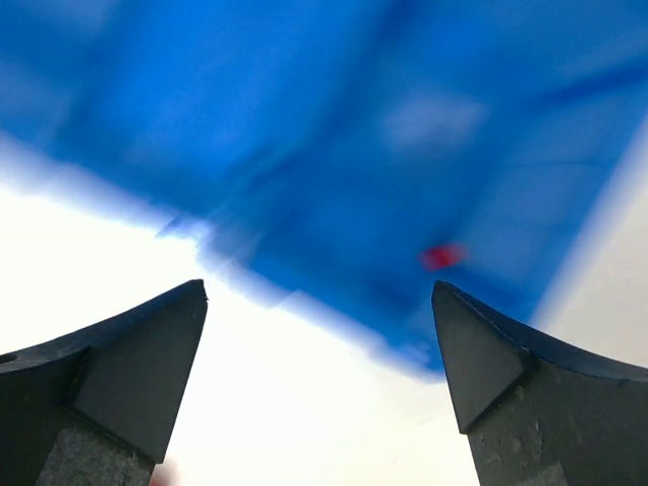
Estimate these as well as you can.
Operator: Camera distance of the bin near (333, 152)? (in centimeters) Return JSON.
Robot: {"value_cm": 27.8}
Operator: In terms of distance to the camera, which is greater: the surface at (473, 306) or the surface at (431, 88)? Return JSON.
Robot: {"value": "surface at (431, 88)"}
Operator: how far away is the surface at (357, 463) from the camera in this shot
(in centimeters) Return JSON.
Robot: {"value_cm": 31.7}
Operator: Please tell me the depth of the surface at (213, 451) as seen from the camera. (in centimeters) Return JSON.
Robot: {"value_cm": 30.5}
